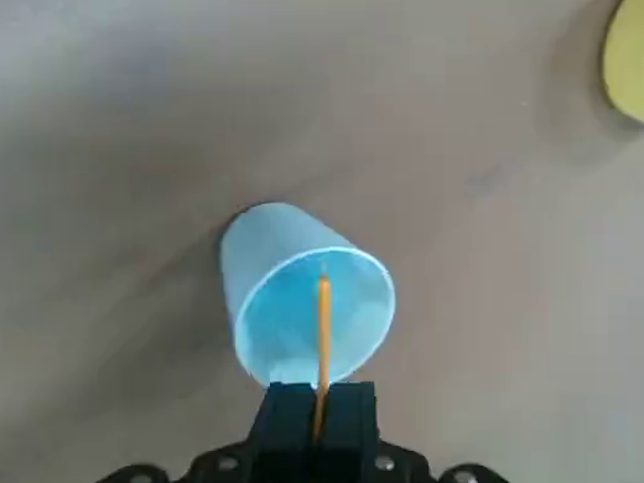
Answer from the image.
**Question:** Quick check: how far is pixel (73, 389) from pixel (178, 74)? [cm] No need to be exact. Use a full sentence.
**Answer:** Pixel (73, 389) and pixel (178, 74) sit about 18 cm from each other.

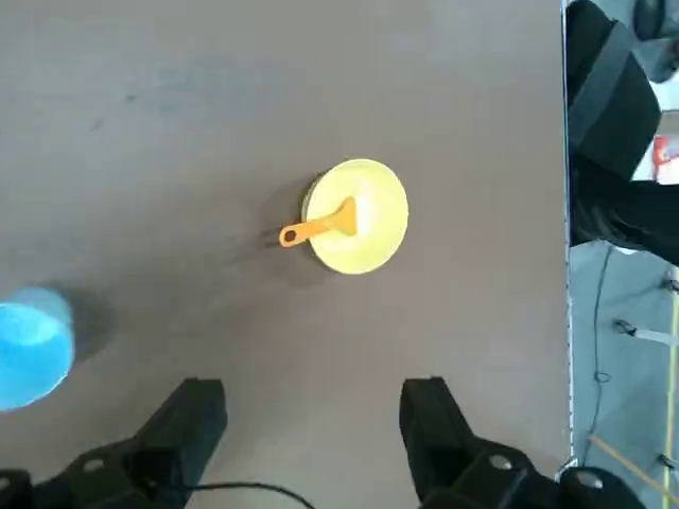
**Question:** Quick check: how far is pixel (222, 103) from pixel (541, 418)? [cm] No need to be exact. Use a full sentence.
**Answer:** Pixel (222, 103) and pixel (541, 418) sit about 73 cm from each other.

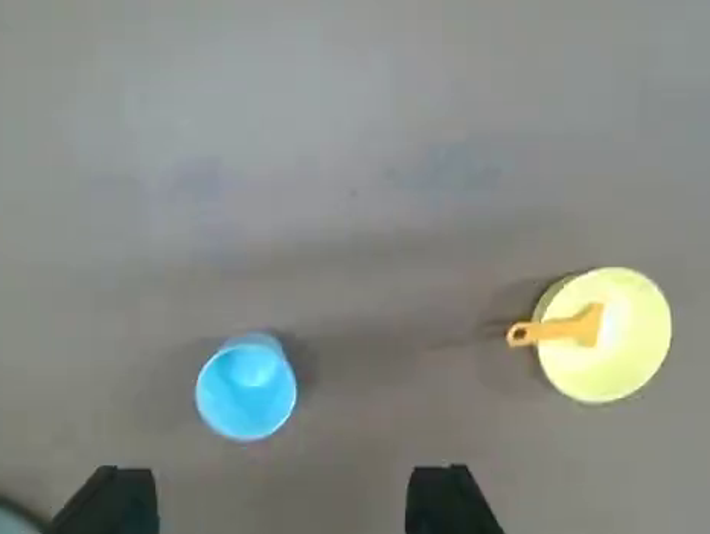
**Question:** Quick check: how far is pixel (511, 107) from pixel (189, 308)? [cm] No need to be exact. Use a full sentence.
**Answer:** Pixel (511, 107) and pixel (189, 308) sit about 33 cm from each other.

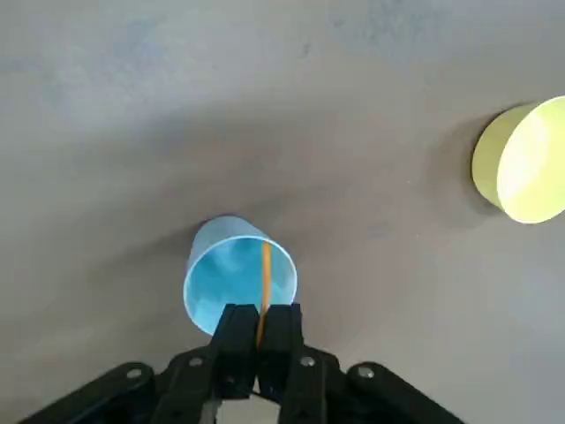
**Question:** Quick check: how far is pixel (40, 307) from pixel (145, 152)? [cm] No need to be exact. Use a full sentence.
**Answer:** Pixel (40, 307) and pixel (145, 152) sit about 16 cm from each other.

